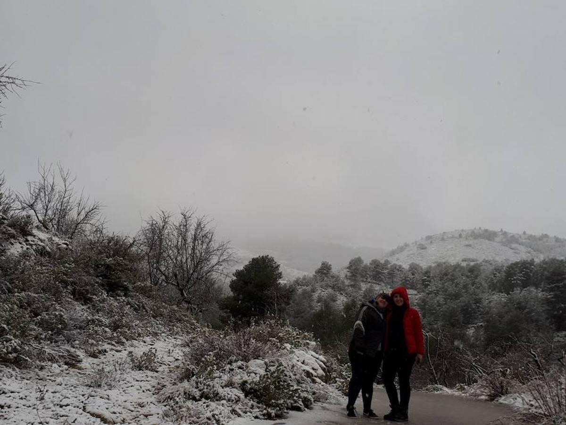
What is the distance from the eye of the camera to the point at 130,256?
41.0ft

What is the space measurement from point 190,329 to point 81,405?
7.41 metres

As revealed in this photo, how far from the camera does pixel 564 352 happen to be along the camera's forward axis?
4.07m

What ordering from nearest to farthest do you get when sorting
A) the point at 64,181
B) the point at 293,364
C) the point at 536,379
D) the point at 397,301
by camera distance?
the point at 536,379
the point at 397,301
the point at 293,364
the point at 64,181

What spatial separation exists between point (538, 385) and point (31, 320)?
7646 millimetres

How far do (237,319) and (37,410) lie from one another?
17216 mm

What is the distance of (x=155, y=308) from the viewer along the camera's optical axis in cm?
1194

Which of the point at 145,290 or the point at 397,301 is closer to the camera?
the point at 397,301

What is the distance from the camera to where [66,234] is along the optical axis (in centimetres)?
1902

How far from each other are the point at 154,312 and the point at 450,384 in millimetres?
25056

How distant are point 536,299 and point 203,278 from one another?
160 ft

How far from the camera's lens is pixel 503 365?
8.95 metres

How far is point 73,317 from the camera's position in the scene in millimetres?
7367

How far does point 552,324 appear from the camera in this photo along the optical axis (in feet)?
160

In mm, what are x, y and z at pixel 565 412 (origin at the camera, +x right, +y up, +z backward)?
(2736, -1933, -3512)

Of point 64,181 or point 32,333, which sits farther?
point 64,181

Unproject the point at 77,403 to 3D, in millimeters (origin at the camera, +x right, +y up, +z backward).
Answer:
(-2658, -2463, -4695)

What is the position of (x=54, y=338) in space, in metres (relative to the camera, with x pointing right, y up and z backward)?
(-4.15, -2.30, -6.61)

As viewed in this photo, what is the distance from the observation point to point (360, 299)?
61.0 m

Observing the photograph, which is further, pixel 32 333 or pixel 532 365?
pixel 532 365

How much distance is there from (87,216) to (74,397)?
21.1 meters

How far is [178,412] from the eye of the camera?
4.73 meters

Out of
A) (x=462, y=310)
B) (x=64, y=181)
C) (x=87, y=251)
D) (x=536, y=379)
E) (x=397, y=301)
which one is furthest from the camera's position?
(x=462, y=310)
